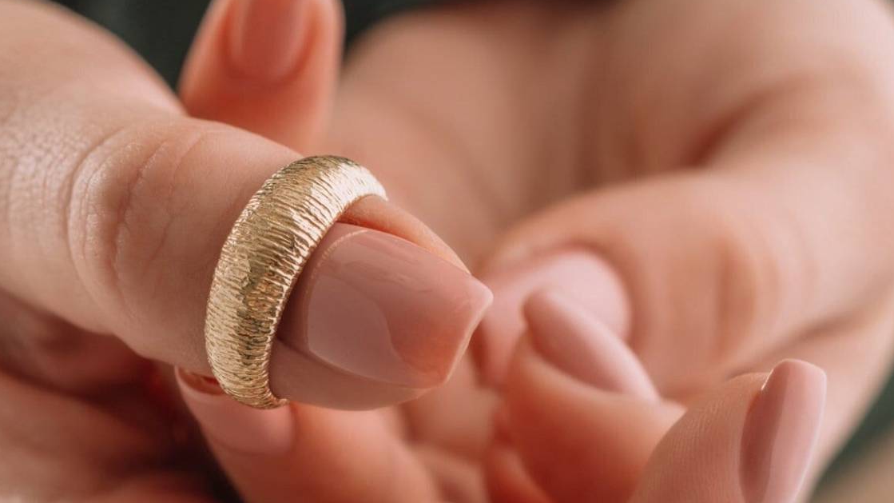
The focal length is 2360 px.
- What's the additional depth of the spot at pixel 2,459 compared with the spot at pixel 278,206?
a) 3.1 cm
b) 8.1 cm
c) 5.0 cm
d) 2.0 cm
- c
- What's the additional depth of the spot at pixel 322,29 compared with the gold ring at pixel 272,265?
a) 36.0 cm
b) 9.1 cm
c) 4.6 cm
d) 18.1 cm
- c
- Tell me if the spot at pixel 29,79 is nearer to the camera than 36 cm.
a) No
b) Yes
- b
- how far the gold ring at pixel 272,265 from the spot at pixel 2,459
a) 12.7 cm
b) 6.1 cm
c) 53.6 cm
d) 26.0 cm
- b
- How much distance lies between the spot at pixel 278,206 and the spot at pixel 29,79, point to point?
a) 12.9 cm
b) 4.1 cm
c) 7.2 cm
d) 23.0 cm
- b
